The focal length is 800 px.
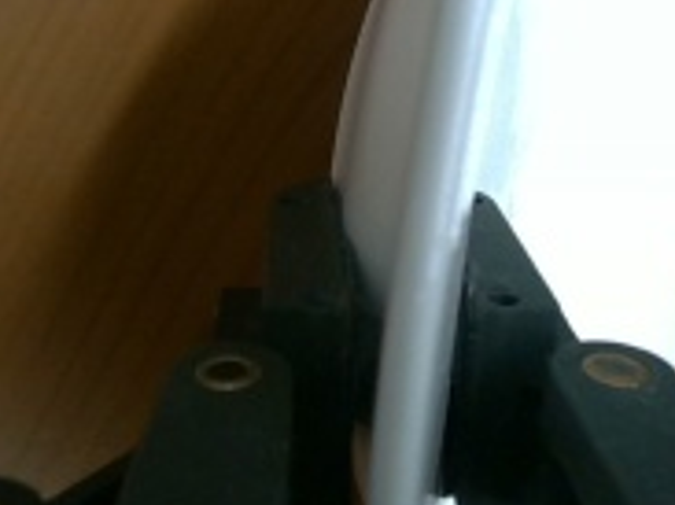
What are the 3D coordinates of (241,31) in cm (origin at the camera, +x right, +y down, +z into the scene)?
(-1.8, -4.1, 14.6)

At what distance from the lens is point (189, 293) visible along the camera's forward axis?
146 mm

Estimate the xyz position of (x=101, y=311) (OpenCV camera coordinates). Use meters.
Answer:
(-0.041, 0.010, 0.137)

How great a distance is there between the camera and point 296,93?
0.507 ft

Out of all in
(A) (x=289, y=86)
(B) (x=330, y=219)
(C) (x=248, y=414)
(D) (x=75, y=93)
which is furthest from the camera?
(A) (x=289, y=86)

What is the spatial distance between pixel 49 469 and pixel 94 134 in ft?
0.186

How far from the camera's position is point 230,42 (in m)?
0.144

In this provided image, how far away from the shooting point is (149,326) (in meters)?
0.142

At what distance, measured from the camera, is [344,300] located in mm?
80

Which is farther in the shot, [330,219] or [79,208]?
[79,208]

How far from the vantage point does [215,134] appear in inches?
5.72

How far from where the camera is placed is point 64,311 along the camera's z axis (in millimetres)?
133

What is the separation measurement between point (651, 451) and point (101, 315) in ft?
0.322

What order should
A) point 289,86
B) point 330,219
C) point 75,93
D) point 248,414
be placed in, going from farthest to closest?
point 289,86, point 75,93, point 330,219, point 248,414

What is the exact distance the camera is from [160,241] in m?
0.141

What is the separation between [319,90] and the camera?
158 millimetres

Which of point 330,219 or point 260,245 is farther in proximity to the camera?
point 260,245

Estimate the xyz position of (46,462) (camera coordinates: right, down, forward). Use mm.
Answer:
(-49, 35, 134)

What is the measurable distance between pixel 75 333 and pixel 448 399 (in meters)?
0.077

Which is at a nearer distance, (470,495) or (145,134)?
(470,495)
